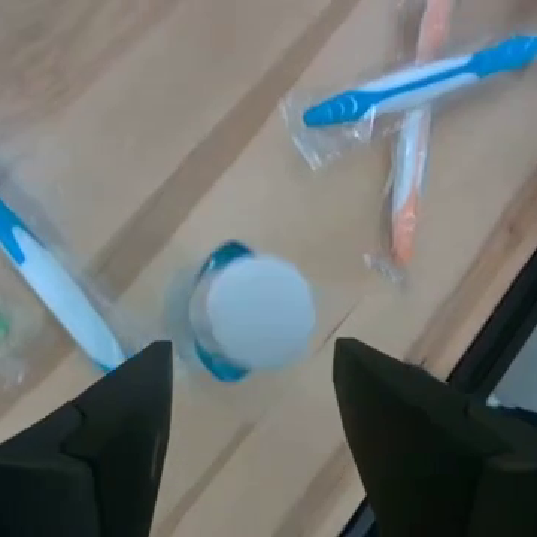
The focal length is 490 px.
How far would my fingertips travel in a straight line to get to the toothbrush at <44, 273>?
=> around 3.6 inches
